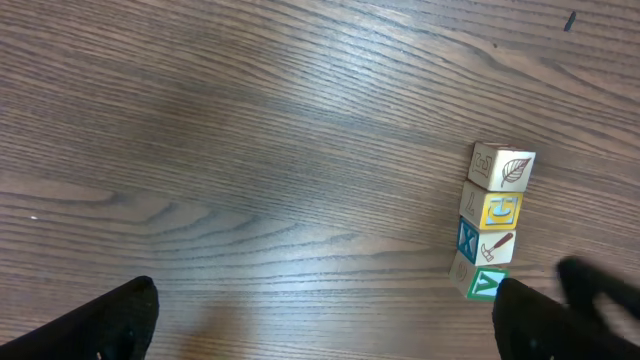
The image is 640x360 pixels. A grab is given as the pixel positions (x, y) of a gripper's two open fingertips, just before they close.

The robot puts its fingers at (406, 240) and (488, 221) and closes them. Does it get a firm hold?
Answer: No

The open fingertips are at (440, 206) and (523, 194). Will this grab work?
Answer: Yes

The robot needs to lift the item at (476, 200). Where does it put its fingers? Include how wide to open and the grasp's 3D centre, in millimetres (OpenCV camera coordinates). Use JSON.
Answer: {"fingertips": [[429, 251], [519, 238]], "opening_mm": 82, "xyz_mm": [131, 55, 274]}

